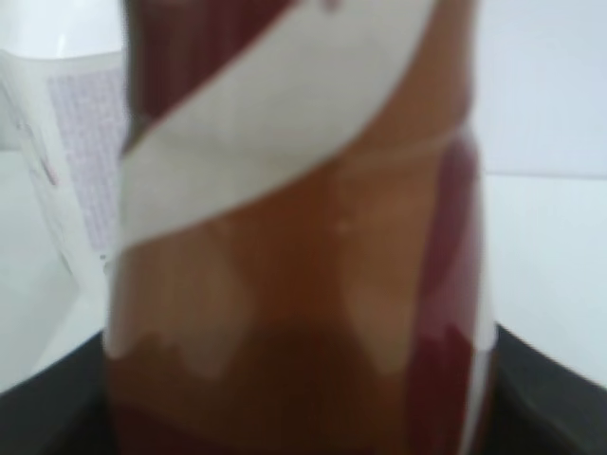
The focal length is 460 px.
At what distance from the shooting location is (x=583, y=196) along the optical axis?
1.003 feet
